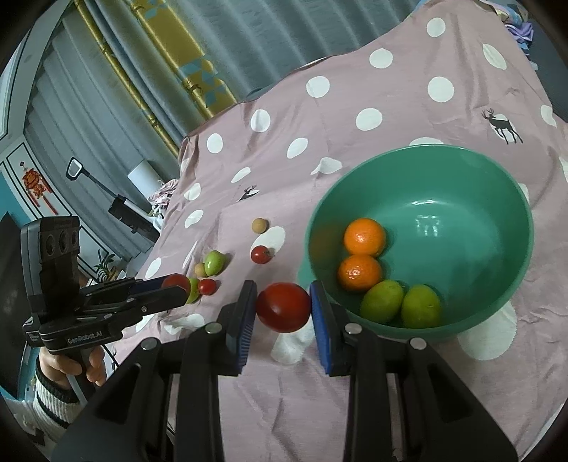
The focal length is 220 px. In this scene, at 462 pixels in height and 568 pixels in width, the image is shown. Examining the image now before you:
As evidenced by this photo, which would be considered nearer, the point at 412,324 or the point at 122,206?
the point at 412,324

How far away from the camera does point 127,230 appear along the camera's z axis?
5.873 ft

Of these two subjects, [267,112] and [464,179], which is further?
[267,112]

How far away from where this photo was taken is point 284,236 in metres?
0.339

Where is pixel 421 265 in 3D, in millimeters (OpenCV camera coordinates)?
(140, 34, 190)

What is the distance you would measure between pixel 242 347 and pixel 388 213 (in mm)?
232

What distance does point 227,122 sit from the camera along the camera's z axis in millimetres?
631

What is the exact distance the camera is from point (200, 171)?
2.366ft

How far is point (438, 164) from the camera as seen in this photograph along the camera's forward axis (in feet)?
0.620

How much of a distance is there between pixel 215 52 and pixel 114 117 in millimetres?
824

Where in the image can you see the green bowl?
[497,198]

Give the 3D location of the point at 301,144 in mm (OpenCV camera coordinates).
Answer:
(41, -226, 535)

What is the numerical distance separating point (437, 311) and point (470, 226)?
11.4 cm

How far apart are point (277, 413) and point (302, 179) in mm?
371

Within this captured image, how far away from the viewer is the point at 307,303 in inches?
4.37

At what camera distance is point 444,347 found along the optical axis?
0.125 m

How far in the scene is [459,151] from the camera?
0.522ft

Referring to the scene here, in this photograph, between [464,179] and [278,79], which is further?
[278,79]
